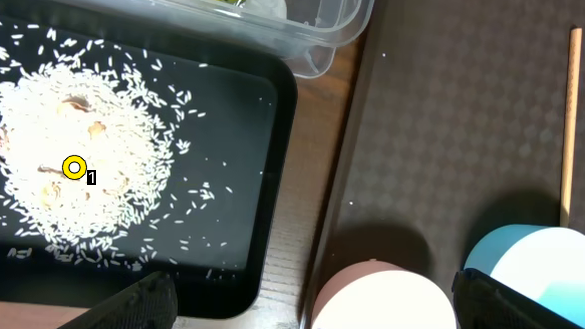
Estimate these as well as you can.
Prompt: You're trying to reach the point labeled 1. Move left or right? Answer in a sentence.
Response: It's left for the point labeled 1.

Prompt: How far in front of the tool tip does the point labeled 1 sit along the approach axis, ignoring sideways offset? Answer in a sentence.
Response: I'd say 0.141 m.

